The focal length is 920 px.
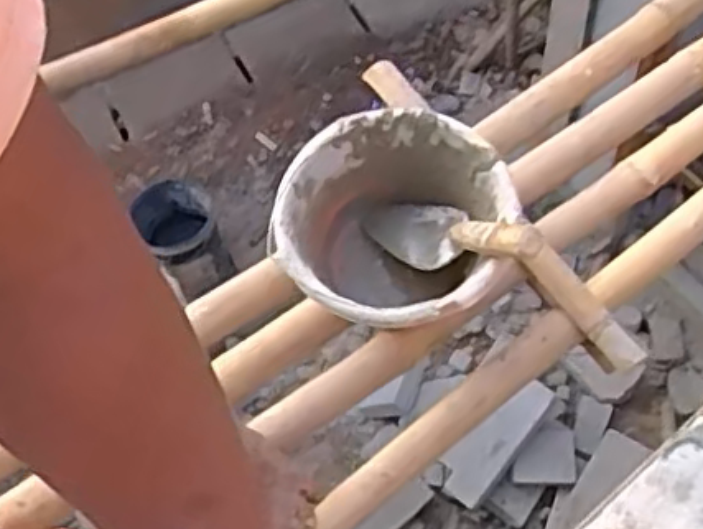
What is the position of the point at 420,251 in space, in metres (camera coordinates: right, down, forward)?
(0.083, -0.016, 1.104)

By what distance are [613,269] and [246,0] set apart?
0.81m

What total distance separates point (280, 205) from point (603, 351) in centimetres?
44.0

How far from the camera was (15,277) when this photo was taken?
27.1cm

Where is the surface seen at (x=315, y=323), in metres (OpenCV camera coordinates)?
(-0.045, 0.074, 1.183)

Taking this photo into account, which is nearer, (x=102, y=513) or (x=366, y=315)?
(x=102, y=513)

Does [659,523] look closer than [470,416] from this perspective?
Yes

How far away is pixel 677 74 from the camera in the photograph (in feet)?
4.25

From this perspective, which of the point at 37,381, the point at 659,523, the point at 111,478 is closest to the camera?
the point at 37,381

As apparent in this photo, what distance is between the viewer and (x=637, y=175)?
1.27 metres

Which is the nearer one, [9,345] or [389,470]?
[9,345]

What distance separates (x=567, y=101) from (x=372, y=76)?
291 millimetres

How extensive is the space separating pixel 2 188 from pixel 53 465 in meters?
0.12

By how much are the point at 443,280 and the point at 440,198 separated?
0.11m

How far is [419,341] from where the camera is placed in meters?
1.10

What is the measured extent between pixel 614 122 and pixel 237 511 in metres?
1.09

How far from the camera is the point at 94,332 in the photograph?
0.929 feet

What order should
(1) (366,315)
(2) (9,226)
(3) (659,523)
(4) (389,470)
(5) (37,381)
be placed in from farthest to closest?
1. (4) (389,470)
2. (1) (366,315)
3. (3) (659,523)
4. (5) (37,381)
5. (2) (9,226)

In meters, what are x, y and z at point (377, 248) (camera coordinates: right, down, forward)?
(0.034, -0.021, 1.160)

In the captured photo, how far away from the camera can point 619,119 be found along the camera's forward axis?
1.32m

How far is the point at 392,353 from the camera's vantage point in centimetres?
111.9

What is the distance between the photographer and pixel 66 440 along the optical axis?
325 millimetres

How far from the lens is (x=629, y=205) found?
130.3 centimetres
